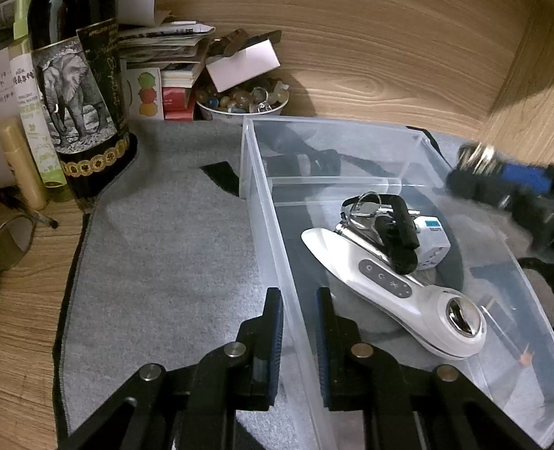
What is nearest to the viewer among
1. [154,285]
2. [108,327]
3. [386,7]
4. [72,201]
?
[108,327]

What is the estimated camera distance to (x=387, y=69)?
0.338 m

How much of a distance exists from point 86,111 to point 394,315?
0.250 metres

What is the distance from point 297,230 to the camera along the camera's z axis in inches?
8.73

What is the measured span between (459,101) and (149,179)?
495mm

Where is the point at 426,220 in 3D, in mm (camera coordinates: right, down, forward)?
(114, -4, 192)

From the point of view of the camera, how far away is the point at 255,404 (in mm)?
64

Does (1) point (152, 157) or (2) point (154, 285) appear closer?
(2) point (154, 285)

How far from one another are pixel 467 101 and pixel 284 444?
1.802 feet

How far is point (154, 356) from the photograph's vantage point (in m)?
0.143

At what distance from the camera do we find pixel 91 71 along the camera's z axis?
132 mm

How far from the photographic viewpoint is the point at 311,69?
13.13 inches

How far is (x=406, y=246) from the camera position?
0.177 metres

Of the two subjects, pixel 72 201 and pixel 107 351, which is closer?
pixel 107 351

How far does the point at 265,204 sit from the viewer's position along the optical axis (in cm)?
13.6

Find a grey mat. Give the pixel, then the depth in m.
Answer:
(165,260), 0.188 m

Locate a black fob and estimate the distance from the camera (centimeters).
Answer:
(387, 224), 19.0 centimeters

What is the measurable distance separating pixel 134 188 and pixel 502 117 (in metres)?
0.582

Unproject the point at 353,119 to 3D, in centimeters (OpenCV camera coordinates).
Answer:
(11.7, -16.5, 39.8)
